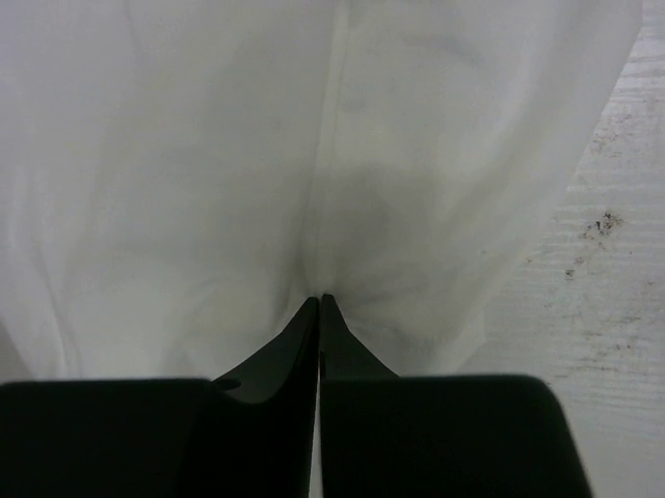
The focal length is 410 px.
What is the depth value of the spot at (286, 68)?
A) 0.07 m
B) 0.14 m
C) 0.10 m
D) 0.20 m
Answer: B)
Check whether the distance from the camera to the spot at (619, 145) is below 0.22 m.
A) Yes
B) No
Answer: A)
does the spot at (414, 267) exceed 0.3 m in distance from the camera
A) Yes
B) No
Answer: B)
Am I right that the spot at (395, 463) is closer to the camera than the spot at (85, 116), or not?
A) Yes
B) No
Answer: A)
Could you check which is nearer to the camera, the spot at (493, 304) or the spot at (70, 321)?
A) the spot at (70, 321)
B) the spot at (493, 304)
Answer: B)
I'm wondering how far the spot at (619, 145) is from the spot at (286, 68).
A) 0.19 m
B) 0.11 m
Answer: B)
